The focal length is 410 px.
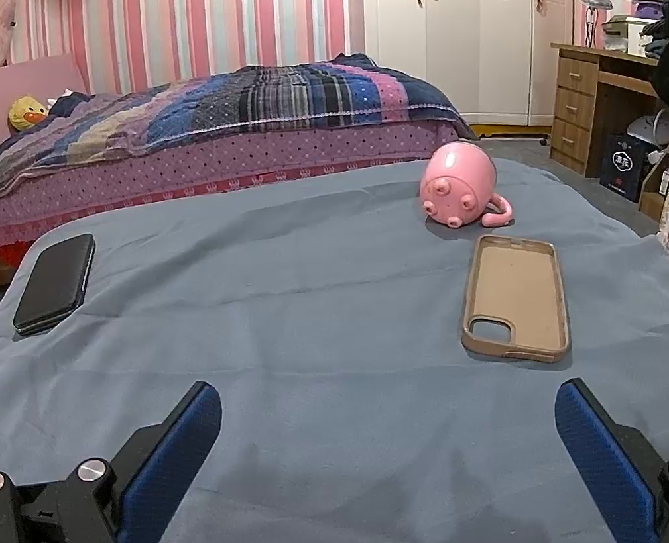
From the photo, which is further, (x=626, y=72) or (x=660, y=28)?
(x=626, y=72)

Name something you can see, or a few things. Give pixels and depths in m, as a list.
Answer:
- worktop [320,353]: 0.268 m

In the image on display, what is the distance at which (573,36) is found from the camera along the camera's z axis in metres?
2.30

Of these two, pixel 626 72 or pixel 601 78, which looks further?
pixel 601 78

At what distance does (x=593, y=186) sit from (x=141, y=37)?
3.29 metres

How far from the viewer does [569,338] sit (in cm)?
25.2

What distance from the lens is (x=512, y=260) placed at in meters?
0.34

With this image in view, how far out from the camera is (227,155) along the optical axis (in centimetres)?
121.2

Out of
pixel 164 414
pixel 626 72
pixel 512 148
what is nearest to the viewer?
pixel 164 414

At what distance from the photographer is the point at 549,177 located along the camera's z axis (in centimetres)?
51.0

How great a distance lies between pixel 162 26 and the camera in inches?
100.15

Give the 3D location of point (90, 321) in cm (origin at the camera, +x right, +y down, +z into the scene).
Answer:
(-21.2, 4.2, 30.6)

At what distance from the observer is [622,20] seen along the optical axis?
1595 mm

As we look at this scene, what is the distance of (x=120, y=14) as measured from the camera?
241.5 cm

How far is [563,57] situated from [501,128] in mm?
811

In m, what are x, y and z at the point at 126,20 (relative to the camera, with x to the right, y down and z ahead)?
(-1.696, -1.928, 2.452)

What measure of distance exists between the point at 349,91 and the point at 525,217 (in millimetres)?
968

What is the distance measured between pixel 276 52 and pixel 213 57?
0.49 m
